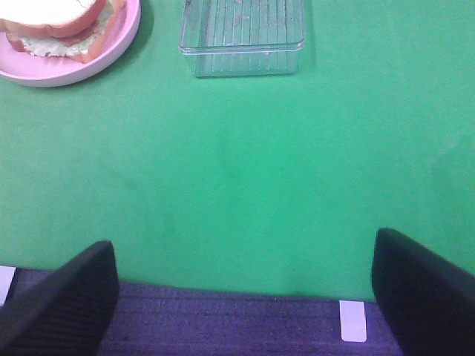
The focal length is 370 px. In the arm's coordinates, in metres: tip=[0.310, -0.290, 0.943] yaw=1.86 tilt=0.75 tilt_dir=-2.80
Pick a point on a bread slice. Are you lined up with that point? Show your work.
Bread slice: pixel (25, 18)
Going straight down, the gripper lands at: (243, 295)
Gap right in the image ≈ -0.243 m
Gap up in the image ≈ 0.298 m
Image right, in the arm's axes = (cos(yaw), sin(yaw)) = (cos(1.86), sin(1.86)) = (-0.285, 0.958)
Image up, in the arm's axes = (-sin(yaw), cos(yaw)) = (-0.958, -0.285)
Move = gap right × image right + gap up × image up = -0.243 × (-0.285, 0.958) + 0.298 × (-0.958, -0.285) = (-0.216, -0.318) m
New position = tip + move = (0.310, -0.290) + (-0.216, -0.318) = (0.094, -0.608) m
Length of the move = √((-0.216)² + (-0.318)²) = 0.384 m
Lined up (within 0.02 m)? 0.384 ≥ 0.02, so no
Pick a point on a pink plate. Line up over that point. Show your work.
Pink plate: pixel (30, 70)
Going straight down, the gripper lands at: (243, 295)
Gap right in the image ≈ -0.254 m
Gap up in the image ≈ 0.259 m
Image right, in the arm's axes = (cos(yaw), sin(yaw)) = (cos(1.86), sin(1.86)) = (-0.285, 0.958)
Image up, in the arm's axes = (-sin(yaw), cos(yaw)) = (-0.958, -0.285)
Move = gap right × image right + gap up × image up = -0.254 × (-0.285, 0.958) + 0.259 × (-0.958, -0.285) = (-0.176, -0.317) m
New position = tip + move = (0.310, -0.290) + (-0.176, -0.317) = (0.134, -0.607) m
Length of the move = √((-0.176)² + (-0.317)²) = 0.363 m
Lined up before the move (within 0.02 m)? 0.363 ≥ 0.02, so no
